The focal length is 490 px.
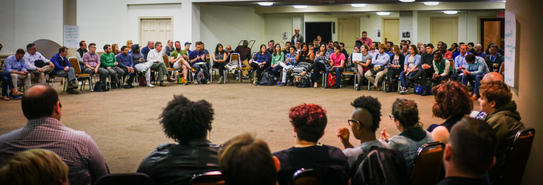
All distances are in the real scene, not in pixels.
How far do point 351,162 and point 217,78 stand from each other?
41.4 feet

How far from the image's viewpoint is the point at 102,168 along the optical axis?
258 cm

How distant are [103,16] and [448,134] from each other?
46.2 feet

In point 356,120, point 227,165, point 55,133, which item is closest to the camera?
point 227,165

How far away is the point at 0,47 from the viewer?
1074 centimetres

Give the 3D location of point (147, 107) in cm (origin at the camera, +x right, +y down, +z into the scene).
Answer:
(-215, 25, 845)

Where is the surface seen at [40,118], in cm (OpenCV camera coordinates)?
(-120, 14, 253)

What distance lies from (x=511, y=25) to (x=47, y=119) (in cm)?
359

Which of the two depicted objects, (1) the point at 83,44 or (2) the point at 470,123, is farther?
(1) the point at 83,44

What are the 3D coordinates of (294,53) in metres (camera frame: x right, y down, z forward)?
(0.61, -1.02, 12.92)

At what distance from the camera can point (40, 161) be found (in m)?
1.63

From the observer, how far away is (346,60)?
12.2m

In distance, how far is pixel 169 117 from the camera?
2.61 m

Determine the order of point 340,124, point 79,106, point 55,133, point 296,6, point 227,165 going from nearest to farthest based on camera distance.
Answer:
1. point 227,165
2. point 55,133
3. point 340,124
4. point 79,106
5. point 296,6

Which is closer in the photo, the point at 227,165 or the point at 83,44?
the point at 227,165

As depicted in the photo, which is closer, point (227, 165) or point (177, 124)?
point (227, 165)

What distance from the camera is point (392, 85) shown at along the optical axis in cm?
1105

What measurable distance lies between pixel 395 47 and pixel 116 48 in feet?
23.4

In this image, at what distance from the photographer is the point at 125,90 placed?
11.3 metres

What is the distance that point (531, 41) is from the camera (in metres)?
3.83

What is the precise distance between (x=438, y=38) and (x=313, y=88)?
8689 mm

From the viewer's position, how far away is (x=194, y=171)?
7.91ft

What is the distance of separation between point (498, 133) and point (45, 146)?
2.73m
